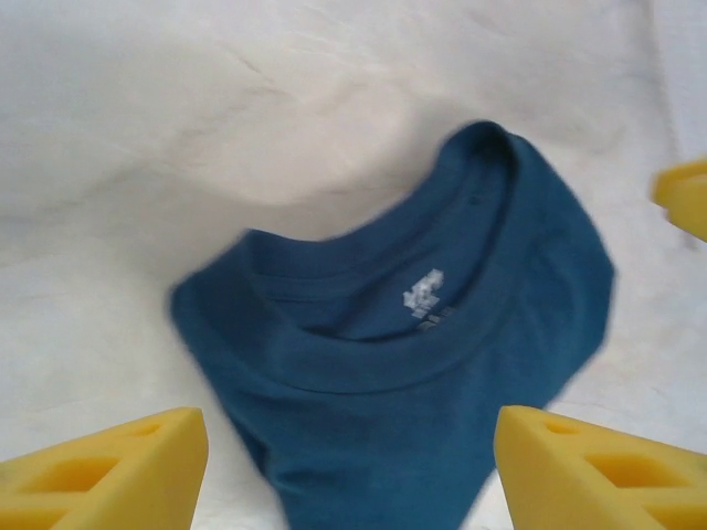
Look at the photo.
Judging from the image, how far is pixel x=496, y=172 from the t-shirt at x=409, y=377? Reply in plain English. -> Straight-line distance, pixel x=496, y=172 to the t-shirt at x=409, y=377: 12.1 centimeters.
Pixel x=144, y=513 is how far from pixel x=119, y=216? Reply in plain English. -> The distance from pixel x=119, y=216 to pixel x=144, y=513 is 14.1 centimeters.
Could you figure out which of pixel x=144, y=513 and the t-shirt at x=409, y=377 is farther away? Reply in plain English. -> Depth comparison of pixel x=144, y=513 and the t-shirt at x=409, y=377: the farther is the t-shirt at x=409, y=377.
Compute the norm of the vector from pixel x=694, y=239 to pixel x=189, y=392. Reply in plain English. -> The actual distance between pixel x=694, y=239 and pixel x=189, y=392 is close to 46.0 centimeters.
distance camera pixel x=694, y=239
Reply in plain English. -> From where the picture was taken, pixel x=694, y=239 is about 40.5 centimeters away.
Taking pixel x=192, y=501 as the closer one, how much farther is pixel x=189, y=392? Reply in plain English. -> How much farther pixel x=189, y=392 is than pixel x=192, y=501 from the camera: 9.5 centimeters.
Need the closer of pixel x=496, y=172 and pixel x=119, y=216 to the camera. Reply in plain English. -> In the comparison between pixel x=496, y=172 and pixel x=119, y=216, the closer to the camera is pixel x=119, y=216.
